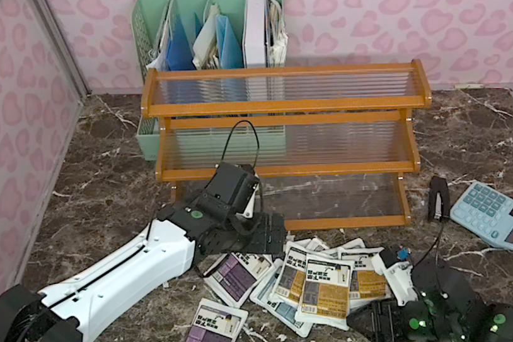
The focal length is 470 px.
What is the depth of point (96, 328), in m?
0.47
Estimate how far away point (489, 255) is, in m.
0.94
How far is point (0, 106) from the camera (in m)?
0.95
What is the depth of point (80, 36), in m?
1.15
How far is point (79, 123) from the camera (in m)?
1.18
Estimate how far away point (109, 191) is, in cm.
104.8
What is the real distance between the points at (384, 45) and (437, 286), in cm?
69.5
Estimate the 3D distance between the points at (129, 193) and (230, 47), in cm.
39.6
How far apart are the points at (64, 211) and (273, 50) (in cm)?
56.7
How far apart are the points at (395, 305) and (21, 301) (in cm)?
52.1
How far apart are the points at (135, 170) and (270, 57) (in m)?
0.41
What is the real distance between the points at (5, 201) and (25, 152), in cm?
12.5
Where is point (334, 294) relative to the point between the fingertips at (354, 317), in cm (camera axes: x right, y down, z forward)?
-3.1, -2.6, 3.3
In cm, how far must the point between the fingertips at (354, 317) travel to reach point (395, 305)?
10.6
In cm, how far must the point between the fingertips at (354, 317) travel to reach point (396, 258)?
13.5
